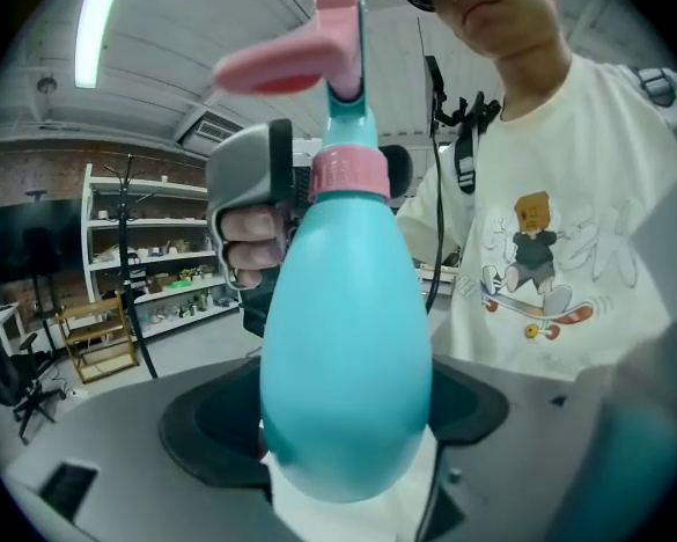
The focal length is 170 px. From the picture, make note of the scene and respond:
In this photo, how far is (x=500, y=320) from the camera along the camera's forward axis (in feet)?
0.551

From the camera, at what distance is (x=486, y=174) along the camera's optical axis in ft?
0.606

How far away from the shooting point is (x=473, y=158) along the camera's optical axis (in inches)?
8.12

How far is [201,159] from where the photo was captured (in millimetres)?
2070

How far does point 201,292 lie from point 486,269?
3140 mm

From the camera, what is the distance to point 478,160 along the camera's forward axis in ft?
0.646

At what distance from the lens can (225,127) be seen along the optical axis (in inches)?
64.96

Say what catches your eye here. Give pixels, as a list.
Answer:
- spray bottle (344, 346)

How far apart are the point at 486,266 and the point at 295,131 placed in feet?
10.213

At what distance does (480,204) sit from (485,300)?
135 mm

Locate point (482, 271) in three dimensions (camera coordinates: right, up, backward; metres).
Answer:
(0.193, -0.001, -0.196)

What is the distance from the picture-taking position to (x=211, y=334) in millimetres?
1903

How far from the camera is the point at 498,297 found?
174mm

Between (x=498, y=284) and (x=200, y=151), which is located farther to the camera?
(x=200, y=151)

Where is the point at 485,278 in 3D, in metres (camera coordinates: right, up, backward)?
(0.195, -0.010, -0.191)

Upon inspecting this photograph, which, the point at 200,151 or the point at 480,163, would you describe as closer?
the point at 480,163

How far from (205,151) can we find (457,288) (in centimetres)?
334.4
